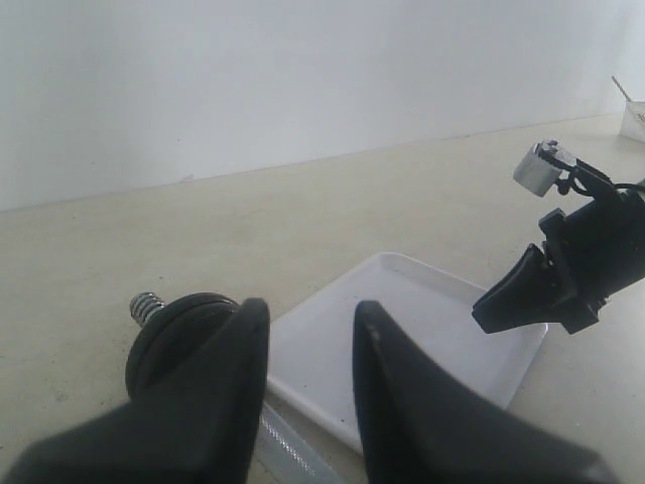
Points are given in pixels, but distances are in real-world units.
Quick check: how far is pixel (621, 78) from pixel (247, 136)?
I get 102.4 centimeters.
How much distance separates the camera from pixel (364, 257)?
Roughly 56.0 centimeters from the viewpoint.
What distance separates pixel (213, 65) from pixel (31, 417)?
The distance is about 47.8 centimeters.
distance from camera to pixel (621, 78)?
Close to 125.4 centimeters.
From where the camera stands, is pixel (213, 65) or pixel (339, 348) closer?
Looks like pixel (339, 348).
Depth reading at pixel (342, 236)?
It's about 60.4 centimeters away.
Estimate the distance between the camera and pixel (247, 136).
75.1 centimeters.
